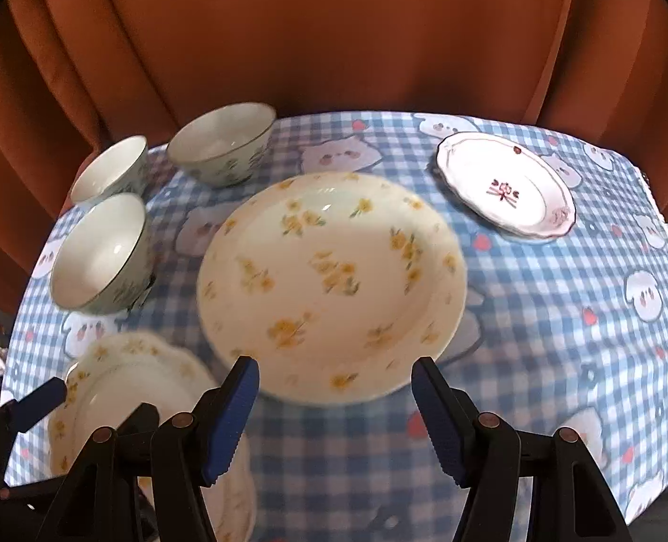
Input: I need to know if the spot at pixel (271,316) is closer than 16 cm to the camera.
Output: no
Input: I need to know if the spot at pixel (542,144) is closer than 20 cm to the camera.
Output: no
Input: I need to know if the spot at pixel (291,226) is closer than 10 cm to the camera.
Output: no
Input: I need to know if the spot at pixel (343,532) is closer than 7 cm to the camera.
Output: no
